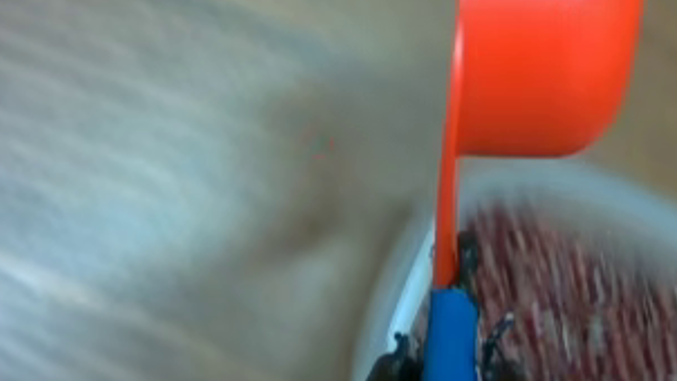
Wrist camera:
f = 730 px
the spot at (28,292) depth from viewpoint (centimetres): 26.2
3D distance between the spot at (492,214) and the spot at (95,169) (centimetres): 13.8
the spot at (651,68) to the spot at (648,14) straight line (centimetres): 2.7
the spot at (648,14) camera distance (centimetres): 32.2
farther object (the spot at (238,312) | the spot at (651,68)): spot at (651,68)
the spot at (492,214) depth from viewpoint (centimetres): 25.5
the spot at (95,169) distance to camera (centimetres): 26.9
the spot at (362,144) depth from viewpoint (centimetres): 28.8
